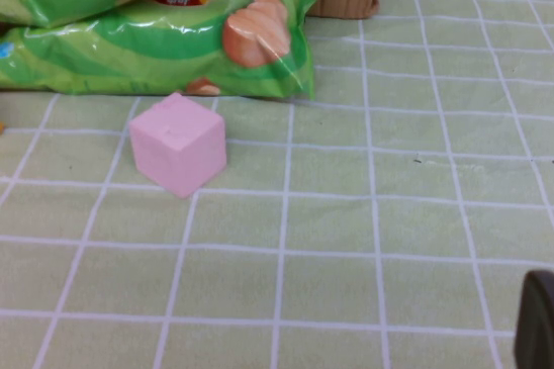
How wide should I open the fingers to get around the pink cube near (178, 134)?
1. 16.9 cm 2. 5.3 cm 3. 30.1 cm 4. 9.5 cm
Answer: 2
the depth at the pink cube near (178, 134)?
1. 7.8 cm 2. 12.4 cm 3. 30.9 cm 4. 19.6 cm
Answer: 3
